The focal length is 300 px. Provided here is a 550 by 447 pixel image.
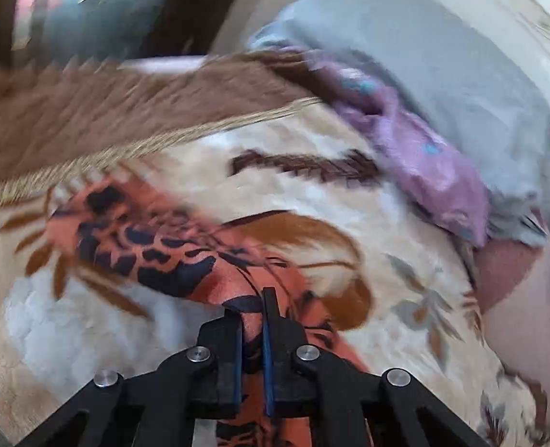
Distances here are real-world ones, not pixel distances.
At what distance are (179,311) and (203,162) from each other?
12.1cm

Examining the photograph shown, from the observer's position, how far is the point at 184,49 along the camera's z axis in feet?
2.269

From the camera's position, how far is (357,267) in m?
0.255

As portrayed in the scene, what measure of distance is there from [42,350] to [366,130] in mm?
418

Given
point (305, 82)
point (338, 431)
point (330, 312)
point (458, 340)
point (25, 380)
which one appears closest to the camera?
point (338, 431)

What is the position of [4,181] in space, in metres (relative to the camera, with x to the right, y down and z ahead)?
(-0.156, -0.024, 0.116)

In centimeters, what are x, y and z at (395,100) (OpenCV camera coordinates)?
(16.9, -16.5, 35.6)

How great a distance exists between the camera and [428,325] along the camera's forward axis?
28.0 cm

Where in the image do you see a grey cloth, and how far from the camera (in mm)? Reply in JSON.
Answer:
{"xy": [440, 48], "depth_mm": 399}

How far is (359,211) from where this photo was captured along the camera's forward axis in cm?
30.4

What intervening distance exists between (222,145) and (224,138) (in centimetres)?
1.1

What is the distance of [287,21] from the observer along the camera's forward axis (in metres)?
0.431

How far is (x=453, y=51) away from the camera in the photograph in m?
0.398

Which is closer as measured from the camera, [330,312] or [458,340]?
[330,312]

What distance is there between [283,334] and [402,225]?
0.983 ft

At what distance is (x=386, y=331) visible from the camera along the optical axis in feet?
0.772

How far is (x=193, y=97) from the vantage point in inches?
10.23

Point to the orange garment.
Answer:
[151, 236]

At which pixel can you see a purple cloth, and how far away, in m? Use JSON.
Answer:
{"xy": [416, 149], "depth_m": 0.335}
